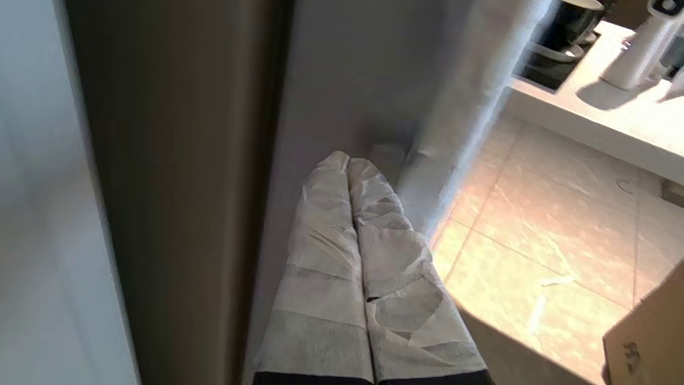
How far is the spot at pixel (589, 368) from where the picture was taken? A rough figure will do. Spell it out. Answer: one hundred thirty-one centimetres
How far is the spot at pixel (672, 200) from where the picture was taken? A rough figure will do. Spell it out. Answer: one hundred ninety-nine centimetres
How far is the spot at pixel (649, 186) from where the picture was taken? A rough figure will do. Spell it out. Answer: two hundred four centimetres
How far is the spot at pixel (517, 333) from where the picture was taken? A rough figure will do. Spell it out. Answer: one hundred thirty-six centimetres
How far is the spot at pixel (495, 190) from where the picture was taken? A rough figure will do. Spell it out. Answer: one hundred eighty-six centimetres
